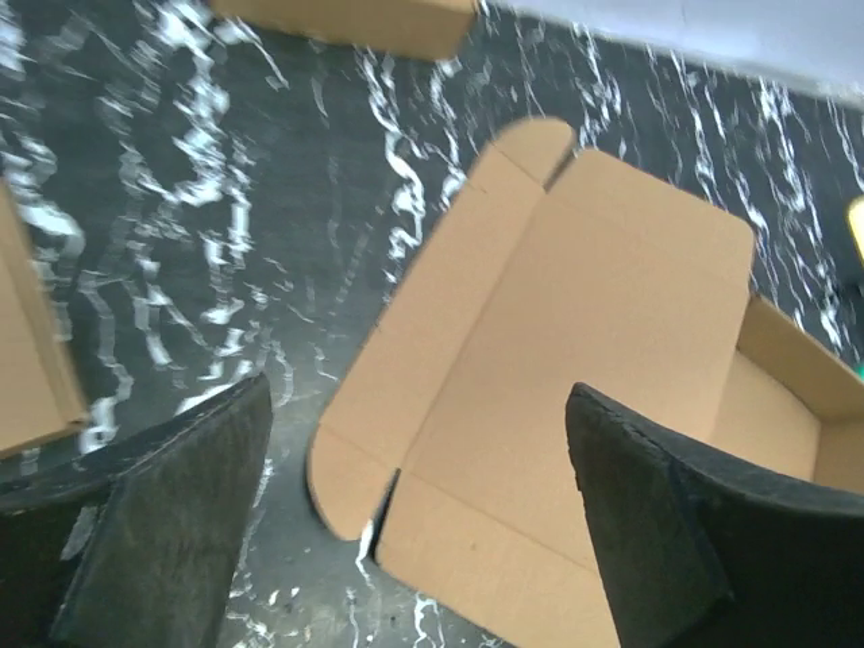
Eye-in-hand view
* **sideways move to the small cardboard box located at (569, 270):** Right: 11.6cm.
* **gripper advance to level with the small cardboard box located at (569, 270):** 22.2cm.
